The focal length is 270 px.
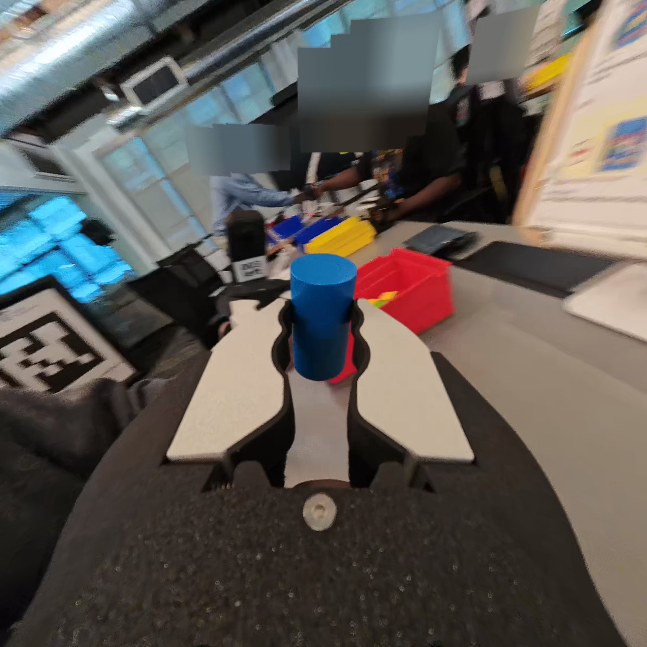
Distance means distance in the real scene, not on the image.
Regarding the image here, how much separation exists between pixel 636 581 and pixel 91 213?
5923 millimetres

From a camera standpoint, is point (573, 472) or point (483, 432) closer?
point (483, 432)

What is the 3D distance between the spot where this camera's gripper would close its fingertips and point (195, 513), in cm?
10.7

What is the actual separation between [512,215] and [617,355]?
4.318ft

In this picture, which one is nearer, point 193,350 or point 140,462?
point 140,462

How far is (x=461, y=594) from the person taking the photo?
4.0 cm

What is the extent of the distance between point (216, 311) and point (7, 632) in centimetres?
138.6

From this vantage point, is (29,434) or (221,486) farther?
(29,434)

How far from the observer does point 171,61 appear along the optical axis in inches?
130.07

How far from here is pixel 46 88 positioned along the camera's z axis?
248.8cm

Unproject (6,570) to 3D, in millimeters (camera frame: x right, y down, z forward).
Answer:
(-348, 270, 298)

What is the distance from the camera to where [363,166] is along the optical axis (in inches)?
66.14

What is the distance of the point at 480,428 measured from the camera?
6.8 centimetres

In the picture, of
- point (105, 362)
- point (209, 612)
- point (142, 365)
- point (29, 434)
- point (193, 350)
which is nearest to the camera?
point (209, 612)

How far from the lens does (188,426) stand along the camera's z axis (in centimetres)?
6.8

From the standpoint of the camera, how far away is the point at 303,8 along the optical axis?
11.430 feet

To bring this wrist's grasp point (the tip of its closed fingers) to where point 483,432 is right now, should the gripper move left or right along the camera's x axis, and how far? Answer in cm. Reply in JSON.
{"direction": "right", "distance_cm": 4.0}

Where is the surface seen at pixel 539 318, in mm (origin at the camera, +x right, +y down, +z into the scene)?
(324, -8, 407)

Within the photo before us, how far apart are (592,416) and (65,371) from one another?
3.029ft

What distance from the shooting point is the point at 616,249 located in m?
0.262

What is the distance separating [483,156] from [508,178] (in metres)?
0.194

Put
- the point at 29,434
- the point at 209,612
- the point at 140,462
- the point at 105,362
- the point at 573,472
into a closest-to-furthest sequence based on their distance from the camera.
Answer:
1. the point at 209,612
2. the point at 140,462
3. the point at 573,472
4. the point at 29,434
5. the point at 105,362

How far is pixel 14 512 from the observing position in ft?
1.069

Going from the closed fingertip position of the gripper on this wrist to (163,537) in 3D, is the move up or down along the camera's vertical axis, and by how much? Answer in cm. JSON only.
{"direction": "down", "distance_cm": 4.6}

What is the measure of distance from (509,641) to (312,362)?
108mm

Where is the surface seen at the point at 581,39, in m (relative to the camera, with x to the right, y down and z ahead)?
(0.288, -0.317, 0.303)

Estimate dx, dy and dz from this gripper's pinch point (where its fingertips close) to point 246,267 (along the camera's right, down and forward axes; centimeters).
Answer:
(-9.2, -5.7, 18.3)
